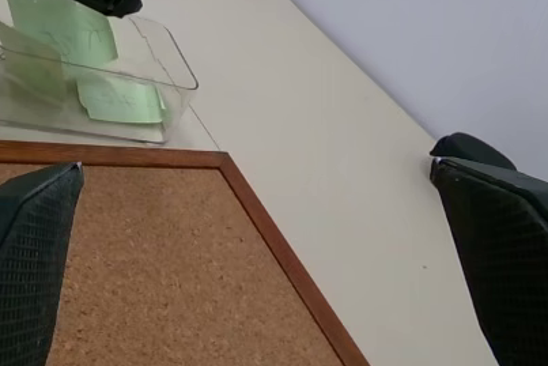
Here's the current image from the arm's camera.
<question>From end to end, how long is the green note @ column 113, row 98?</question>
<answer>6.0 centimeters.</answer>
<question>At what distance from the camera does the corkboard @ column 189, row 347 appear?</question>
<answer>26.2 centimeters.</answer>
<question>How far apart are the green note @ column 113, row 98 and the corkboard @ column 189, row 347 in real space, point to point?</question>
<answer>17.8 centimeters.</answer>
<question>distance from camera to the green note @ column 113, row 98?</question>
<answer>37.3 centimeters.</answer>
